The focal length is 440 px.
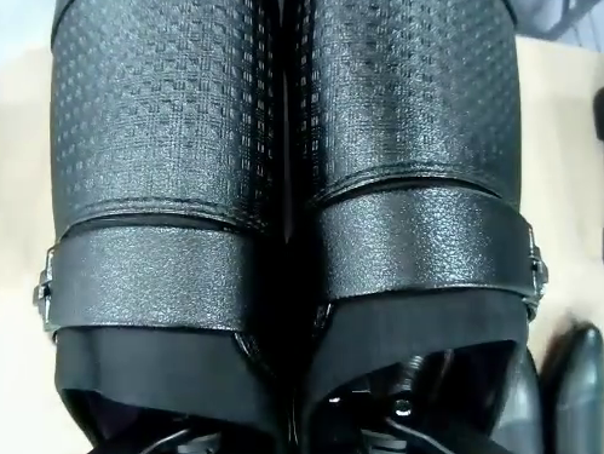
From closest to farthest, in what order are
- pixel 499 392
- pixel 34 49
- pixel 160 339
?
pixel 160 339, pixel 499 392, pixel 34 49

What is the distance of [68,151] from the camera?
9.9cm

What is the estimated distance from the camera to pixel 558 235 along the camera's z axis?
0.330 m

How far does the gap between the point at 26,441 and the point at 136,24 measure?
14.96 inches

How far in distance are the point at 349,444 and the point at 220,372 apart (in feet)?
0.109

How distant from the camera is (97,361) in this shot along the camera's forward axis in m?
0.085

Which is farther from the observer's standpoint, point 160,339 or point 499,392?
point 499,392

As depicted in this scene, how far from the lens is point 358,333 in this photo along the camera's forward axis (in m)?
0.093

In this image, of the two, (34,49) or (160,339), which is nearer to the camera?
(160,339)

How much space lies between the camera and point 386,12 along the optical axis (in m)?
0.099

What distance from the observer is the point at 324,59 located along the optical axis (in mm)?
104

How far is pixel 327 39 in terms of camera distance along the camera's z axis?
0.104 meters

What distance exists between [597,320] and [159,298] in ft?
1.316

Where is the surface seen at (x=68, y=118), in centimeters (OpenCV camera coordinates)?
(-6.0, -2.8, 9.9)

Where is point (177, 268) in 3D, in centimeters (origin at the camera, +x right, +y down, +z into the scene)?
(-2.6, 0.9, 8.9)

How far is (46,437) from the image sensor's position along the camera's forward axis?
12.02 inches

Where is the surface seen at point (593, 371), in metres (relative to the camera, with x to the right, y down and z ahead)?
(0.243, 0.120, 0.295)

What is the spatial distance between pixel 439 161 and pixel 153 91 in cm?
6.8

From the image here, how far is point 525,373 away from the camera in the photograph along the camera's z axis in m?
0.293

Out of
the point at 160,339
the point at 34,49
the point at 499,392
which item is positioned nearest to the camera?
the point at 160,339

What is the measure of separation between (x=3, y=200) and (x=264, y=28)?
11.77 inches

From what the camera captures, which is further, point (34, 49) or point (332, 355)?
point (34, 49)

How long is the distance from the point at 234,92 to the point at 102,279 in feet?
0.173
